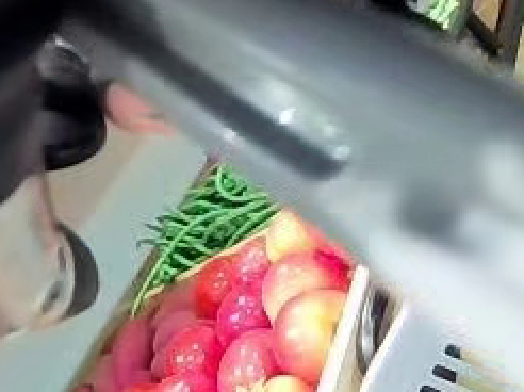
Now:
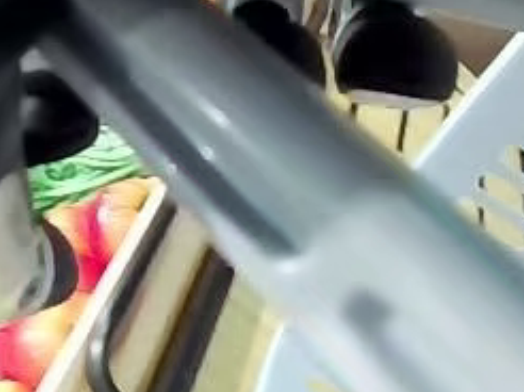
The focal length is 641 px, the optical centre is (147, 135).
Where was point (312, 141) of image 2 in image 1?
moved
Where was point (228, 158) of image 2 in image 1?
moved
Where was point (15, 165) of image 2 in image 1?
on the gripper
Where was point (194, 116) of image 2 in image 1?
moved
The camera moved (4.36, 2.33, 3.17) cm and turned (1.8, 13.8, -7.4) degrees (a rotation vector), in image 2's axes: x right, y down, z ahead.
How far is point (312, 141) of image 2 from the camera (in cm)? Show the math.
In image 1: it moved, so can't triangulate
Depth by eye: about 5.8 cm
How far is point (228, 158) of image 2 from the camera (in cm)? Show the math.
In image 1: it moved, so can't triangulate
Depth by eye: about 5.9 cm
